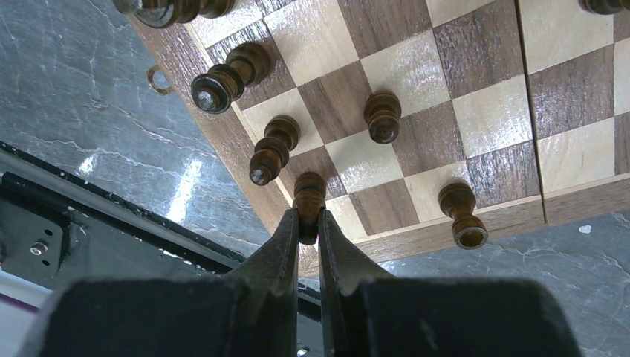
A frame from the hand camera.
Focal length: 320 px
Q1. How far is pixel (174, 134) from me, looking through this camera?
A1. 192 mm

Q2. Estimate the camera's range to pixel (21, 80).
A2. 186 mm

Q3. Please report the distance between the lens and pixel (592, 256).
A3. 201 mm

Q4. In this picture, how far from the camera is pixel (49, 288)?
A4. 290 mm

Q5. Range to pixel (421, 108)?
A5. 140 mm

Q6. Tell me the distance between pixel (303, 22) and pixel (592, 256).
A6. 225 mm

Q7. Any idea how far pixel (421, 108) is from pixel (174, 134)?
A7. 141 mm

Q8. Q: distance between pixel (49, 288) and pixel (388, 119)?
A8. 342 mm

